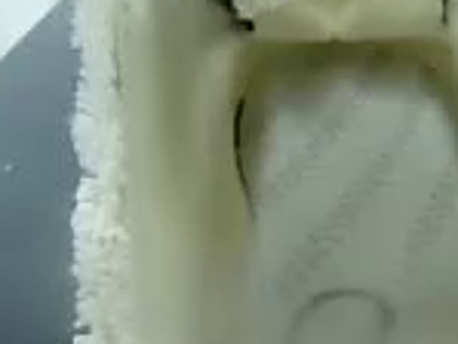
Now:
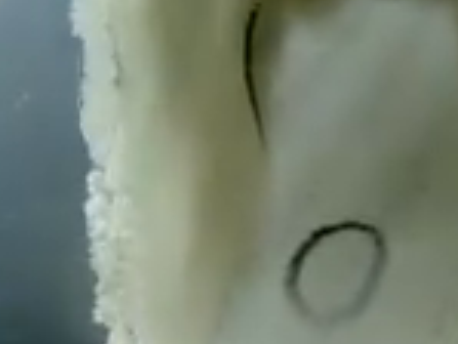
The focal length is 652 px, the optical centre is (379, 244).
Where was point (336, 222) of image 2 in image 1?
[336, 288]
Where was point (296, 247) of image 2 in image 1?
[294, 312]
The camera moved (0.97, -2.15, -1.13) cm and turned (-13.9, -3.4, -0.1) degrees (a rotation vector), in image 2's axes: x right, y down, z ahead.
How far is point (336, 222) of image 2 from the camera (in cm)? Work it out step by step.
Same point in image 1: (336, 288)
Lens distortion: small
Without the rotation = (336, 288) rotated by (13.9, 3.4, 0.1) degrees = (375, 129)
Parallax in y = 129 − 222 = -93 px
Pixels from centre = 129 − 244 = -115 px
Depth = (focal length × move down − pixels from centre × move ahead) / parallax = (652 × (-2.15) − (-115) × (-1.13)) / (-93) = (-1401.8 − 129.95) / (-93) = -1531.75 / (-93) = 16.5 cm
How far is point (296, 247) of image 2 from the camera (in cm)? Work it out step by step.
Same point in image 1: (294, 312)
Lens distortion: small
Without the rotation = (294, 312) rotated by (13.9, 3.4, 0.1) degrees = (333, 153)
Parallax in y = 153 − 247 = -94 px
Pixels from centre = 153 − 244 = -91 px
Depth = (focal length × move down − pixels from centre × move ahead) / parallax = (652 × (-2.15) − (-91) × (-1.13)) / (-94) = (-1401.8 − 102.83) / (-94) = -1504.63 / (-94) = 16.0 cm
